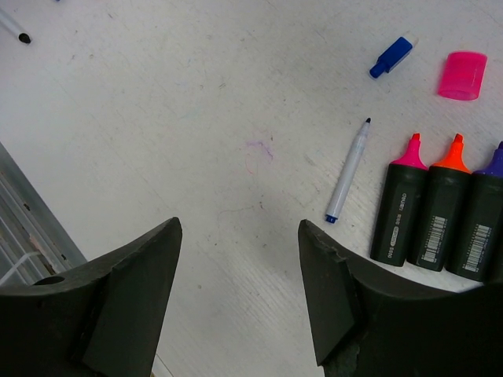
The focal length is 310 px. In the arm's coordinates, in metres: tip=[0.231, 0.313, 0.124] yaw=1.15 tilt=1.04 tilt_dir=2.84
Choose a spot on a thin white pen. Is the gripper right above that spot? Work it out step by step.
Thin white pen: pixel (20, 33)
Going straight down, the gripper lands at: (271, 230)
Error right in the image ≈ -0.264 m
Error up in the image ≈ 0.206 m
Image right, in the arm's axes = (cos(yaw), sin(yaw)) = (cos(1.15), sin(1.15)) = (0.408, 0.913)
Image up, in the arm's axes = (-sin(yaw), cos(yaw)) = (-0.913, 0.408)
Move = error right · image right + error up · image up = -0.264 · (0.408, 0.913) + 0.206 · (-0.913, 0.408) = (-0.296, -0.157) m
Goal = tip + move = (0.231, 0.313) + (-0.296, -0.157) = (-0.065, 0.156) m
Length of the move = √((-0.296)² + (-0.157)²) = 0.335 m
Lined up (within 0.02 m)? 0.335 ≥ 0.02, so no
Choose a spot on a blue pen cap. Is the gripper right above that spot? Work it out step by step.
Blue pen cap: pixel (398, 50)
Going straight down, the gripper lands at: (271, 230)
Error right in the image ≈ 0.102 m
Error up in the image ≈ 0.137 m
Image right, in the arm's axes = (cos(yaw), sin(yaw)) = (cos(1.15), sin(1.15)) = (0.408, 0.913)
Image up, in the arm's axes = (-sin(yaw), cos(yaw)) = (-0.913, 0.408)
Move = error right · image right + error up · image up = 0.102 · (0.408, 0.913) + 0.137 · (-0.913, 0.408) = (-0.083, 0.149) m
Goal = tip + move = (0.231, 0.313) + (-0.083, 0.149) = (0.148, 0.462) m
Length of the move = √((-0.083)² + 0.149²) = 0.171 m
Lined up (within 0.02 m)? 0.171 ≥ 0.02, so no
